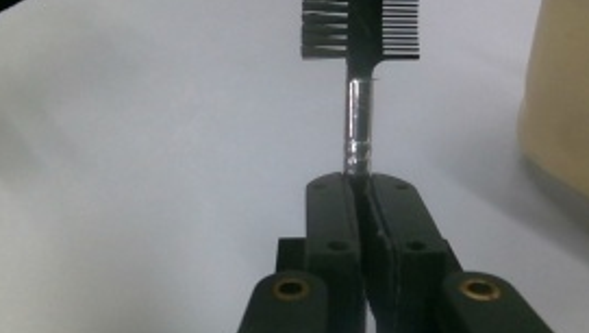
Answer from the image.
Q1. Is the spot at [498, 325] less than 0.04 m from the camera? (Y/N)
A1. N.

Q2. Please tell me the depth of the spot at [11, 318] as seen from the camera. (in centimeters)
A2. 23.8 cm.

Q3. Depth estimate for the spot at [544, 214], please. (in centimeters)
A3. 20.3 cm.

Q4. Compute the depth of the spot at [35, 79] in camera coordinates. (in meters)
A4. 0.359 m.

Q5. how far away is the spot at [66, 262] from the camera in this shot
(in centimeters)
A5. 25.1 cm.

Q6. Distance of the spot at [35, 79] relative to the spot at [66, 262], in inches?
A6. 6.8 in.

